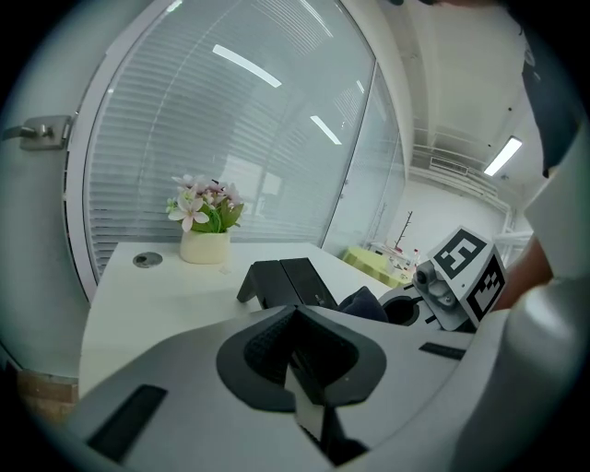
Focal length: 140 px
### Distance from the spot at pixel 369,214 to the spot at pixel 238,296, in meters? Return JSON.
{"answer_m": 1.480}

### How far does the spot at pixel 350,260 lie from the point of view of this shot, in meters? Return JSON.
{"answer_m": 1.081}

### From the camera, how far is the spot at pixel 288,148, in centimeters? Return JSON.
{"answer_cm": 48.5}

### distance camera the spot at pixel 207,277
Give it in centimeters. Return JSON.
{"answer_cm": 26.1}

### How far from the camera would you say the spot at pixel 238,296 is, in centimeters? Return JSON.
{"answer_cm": 23.1}

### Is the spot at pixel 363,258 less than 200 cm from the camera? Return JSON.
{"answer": true}

